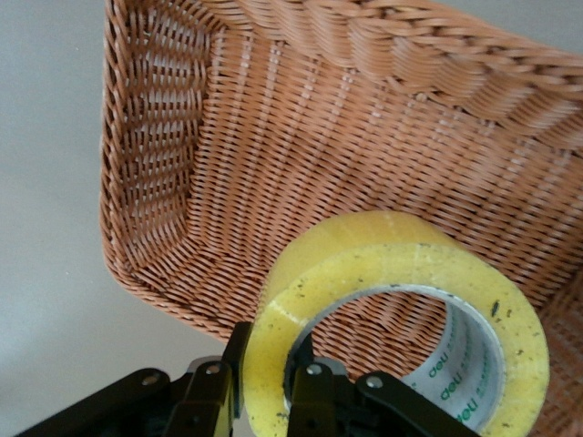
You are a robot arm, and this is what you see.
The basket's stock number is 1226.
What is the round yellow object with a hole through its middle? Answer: It is a roll of tape.
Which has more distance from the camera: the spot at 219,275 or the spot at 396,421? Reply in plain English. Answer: The spot at 219,275 is deeper.
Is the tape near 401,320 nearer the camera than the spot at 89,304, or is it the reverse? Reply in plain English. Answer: That's the tape near 401,320.
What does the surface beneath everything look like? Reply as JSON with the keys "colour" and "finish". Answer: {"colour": "grey", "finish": "smooth"}
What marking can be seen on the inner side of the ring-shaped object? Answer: It has repeated green lettering on a pale background.
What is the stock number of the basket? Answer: 1226
